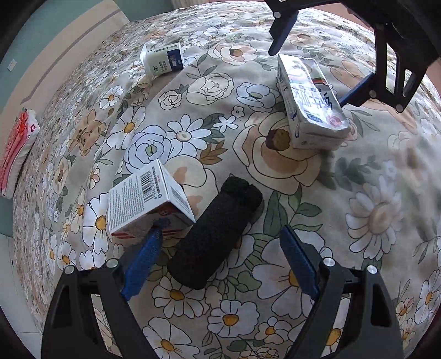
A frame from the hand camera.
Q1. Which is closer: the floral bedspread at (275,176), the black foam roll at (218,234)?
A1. The black foam roll.

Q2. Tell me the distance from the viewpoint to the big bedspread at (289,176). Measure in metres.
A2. 0.139 metres.

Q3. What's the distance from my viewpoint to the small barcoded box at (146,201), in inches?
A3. 4.2 inches.

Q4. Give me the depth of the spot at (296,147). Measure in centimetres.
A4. 14.4 centimetres.

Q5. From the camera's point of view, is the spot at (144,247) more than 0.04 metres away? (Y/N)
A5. Y.

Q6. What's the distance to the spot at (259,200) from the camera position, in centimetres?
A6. 12.8 centimetres.

